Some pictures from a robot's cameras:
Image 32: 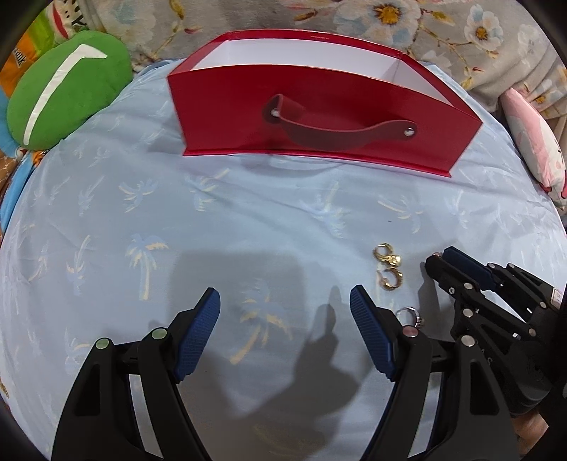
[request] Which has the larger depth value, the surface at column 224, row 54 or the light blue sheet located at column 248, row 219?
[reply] the surface at column 224, row 54
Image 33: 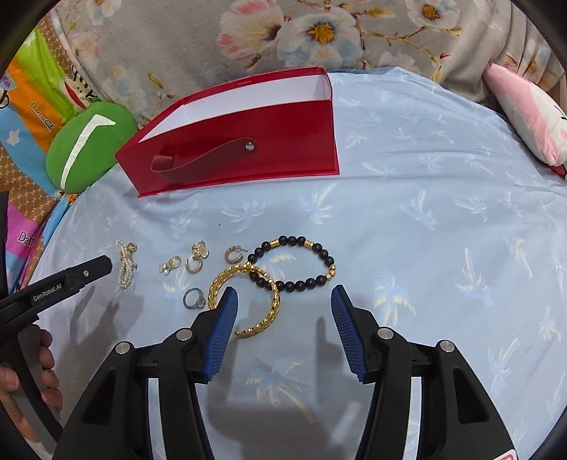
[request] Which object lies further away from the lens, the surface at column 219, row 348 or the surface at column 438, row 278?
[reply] the surface at column 438, row 278
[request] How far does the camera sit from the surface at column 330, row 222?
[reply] 0.202 m
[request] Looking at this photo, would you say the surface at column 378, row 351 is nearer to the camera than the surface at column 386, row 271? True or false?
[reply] true
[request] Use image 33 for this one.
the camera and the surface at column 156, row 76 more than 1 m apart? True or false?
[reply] false
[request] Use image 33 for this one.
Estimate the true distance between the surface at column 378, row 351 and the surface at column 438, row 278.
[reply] 0.117 m
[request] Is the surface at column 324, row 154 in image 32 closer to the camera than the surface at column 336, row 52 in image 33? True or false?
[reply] true
